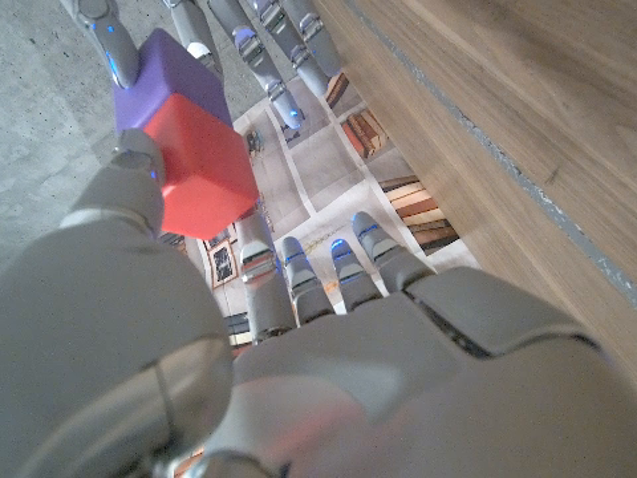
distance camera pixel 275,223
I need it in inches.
28.0

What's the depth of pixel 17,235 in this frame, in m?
0.969

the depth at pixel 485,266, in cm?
48.1

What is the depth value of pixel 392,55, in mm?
432

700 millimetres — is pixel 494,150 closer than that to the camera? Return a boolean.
true

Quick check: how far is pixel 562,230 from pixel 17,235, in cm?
140.6

